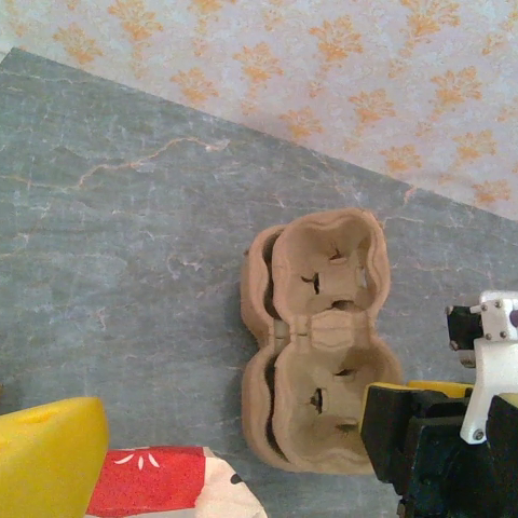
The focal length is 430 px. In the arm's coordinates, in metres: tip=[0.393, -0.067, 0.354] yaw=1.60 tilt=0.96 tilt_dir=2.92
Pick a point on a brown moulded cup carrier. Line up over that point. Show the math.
Brown moulded cup carrier: pixel (315, 272)
Spot straight below the gripper: (214, 444)
Offset right in the picture: about 0.105 m
Offset up in the picture: about 0.157 m
Picture right, in the arm's axes = (cos(yaw), sin(yaw)) = (cos(1.60), sin(1.60)) = (-0.029, 1.000)
Picture up, in the arm's axes = (-sin(yaw), cos(yaw)) = (-1.000, -0.029)
Move = offset right * picture right + offset up * picture up = 0.105 * (-0.029, 1.000) + 0.157 * (-1.000, -0.029) = (-0.160, 0.100) m
New position = tip + move = (0.393, -0.067) + (-0.160, 0.100) = (0.233, 0.033) m
Length of the move = sqrt((-0.160)^2 + 0.100^2) = 0.189 m
Lined up already (within 0.02 m)? 0.189 >= 0.02, so no
